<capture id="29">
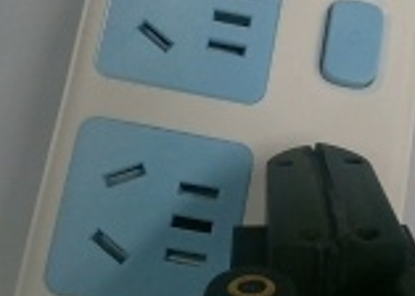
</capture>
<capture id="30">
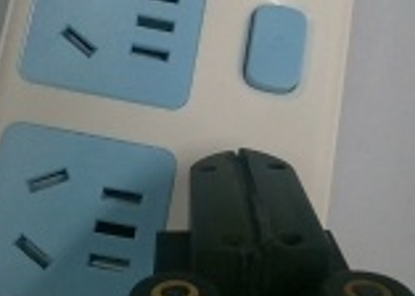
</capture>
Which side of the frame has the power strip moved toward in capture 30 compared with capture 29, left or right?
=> Left.
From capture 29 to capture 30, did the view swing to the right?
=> Yes.
